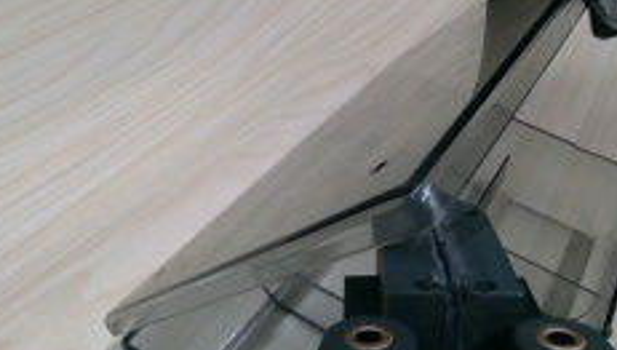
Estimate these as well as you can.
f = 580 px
Q1. Estimate the camera's range to the spot at pixel x=551, y=145. Reply in plain English.
A1. It's roughly 269mm from the lens.

Q2. Can you tell how far the spot at pixel x=586, y=185 is from the camera? Reply in plain English.
A2. Somewhere near 269mm.

Q3. Let me know the depth of the spot at pixel x=153, y=84. Reply in plain English.
A3. It's about 336mm away.

Q4. Please compute the straight-line distance between the spot at pixel x=551, y=145 and the spot at pixel x=586, y=185. Reply in plain English.
A4. The distance is about 27mm.

Q5. I want the one farther from the camera, the spot at pixel x=84, y=244 or the spot at pixel x=223, y=89. Reply in plain English.
A5. The farther one is the spot at pixel x=223, y=89.

Q6. For this image, determine the depth of the spot at pixel x=279, y=295. Reply in plain English.
A6. Maybe 236mm.

Q7. How far does the spot at pixel x=38, y=54 lie from the point of view of this shot? Reply in plain English.
A7. Around 349mm.

